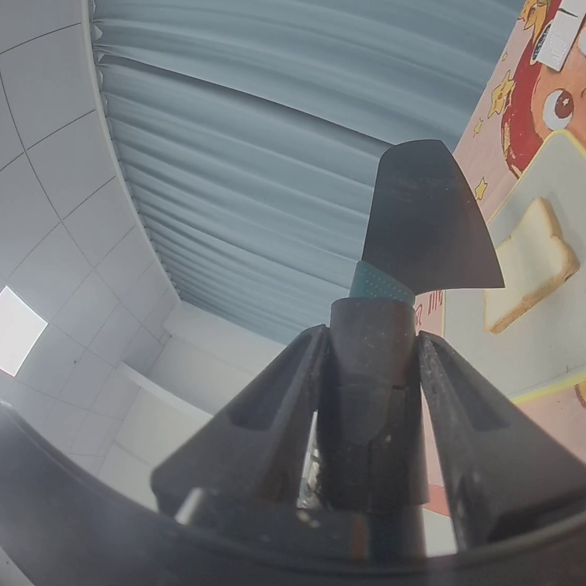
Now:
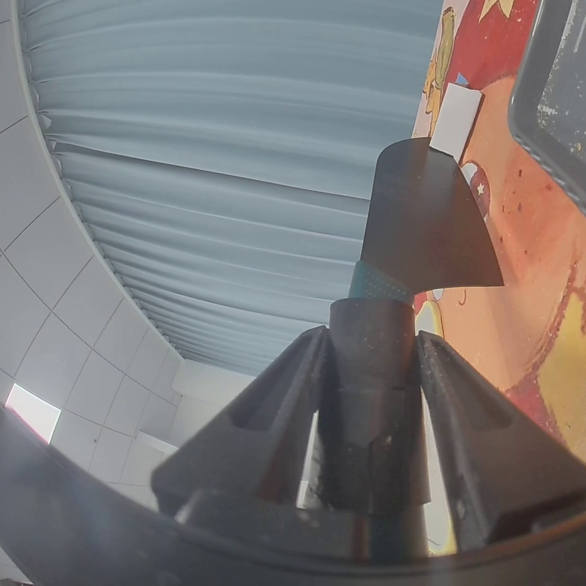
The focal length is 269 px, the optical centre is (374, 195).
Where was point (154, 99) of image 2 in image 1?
[220, 18]
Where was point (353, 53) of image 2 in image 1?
[430, 5]
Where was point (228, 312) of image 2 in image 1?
[240, 255]
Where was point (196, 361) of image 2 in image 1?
[193, 304]
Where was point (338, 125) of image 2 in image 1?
[401, 72]
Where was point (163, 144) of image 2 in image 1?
[218, 64]
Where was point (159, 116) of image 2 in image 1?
[222, 36]
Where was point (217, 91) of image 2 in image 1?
[287, 18]
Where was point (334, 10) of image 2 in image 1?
out of view
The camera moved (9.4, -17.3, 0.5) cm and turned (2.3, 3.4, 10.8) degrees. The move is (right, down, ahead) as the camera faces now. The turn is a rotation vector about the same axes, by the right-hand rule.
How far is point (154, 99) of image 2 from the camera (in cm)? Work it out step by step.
Match in image 1: (220, 18)
Lens distortion: too large to triangulate
Depth by eye ≈ 90.0 cm
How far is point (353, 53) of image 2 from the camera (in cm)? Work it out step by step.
Match in image 1: (430, 5)
Lens distortion: too large to triangulate
Depth by eye ≈ 83.3 cm
